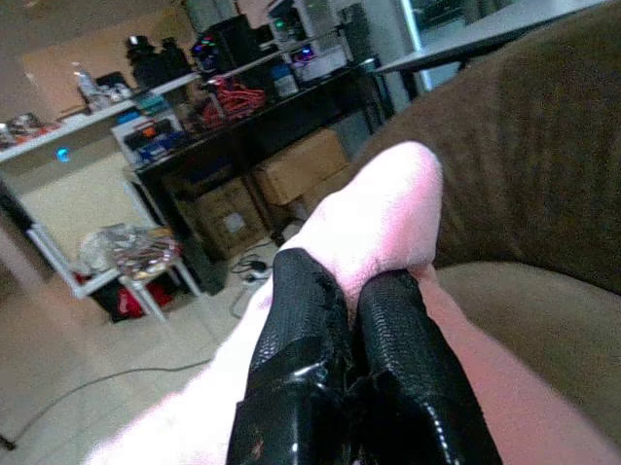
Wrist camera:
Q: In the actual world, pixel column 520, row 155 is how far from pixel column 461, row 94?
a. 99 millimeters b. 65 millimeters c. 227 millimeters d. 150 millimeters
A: d
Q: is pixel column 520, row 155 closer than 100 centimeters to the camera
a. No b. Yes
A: b
